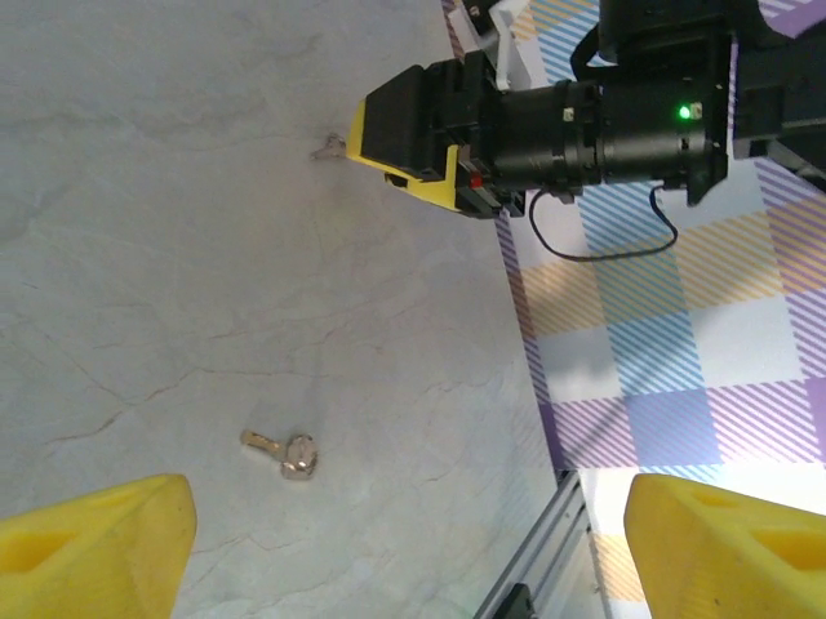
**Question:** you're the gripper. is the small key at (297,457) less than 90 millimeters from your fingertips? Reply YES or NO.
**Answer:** NO

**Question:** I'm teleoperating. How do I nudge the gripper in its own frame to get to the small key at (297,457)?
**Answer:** left: 60 millimeters / down: 124 millimeters / forward: 149 millimeters

